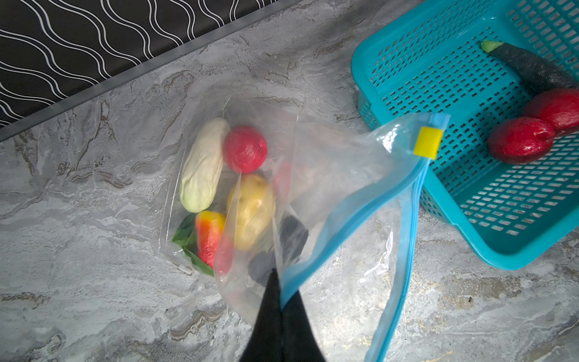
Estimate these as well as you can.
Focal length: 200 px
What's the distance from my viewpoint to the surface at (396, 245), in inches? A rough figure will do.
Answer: 12
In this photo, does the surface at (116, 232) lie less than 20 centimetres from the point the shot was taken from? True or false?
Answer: False.
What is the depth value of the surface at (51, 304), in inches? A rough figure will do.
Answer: 12
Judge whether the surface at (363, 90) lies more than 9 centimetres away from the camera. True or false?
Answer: True.
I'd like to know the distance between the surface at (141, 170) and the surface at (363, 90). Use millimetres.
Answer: 335
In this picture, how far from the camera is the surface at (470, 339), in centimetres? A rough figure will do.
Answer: 28
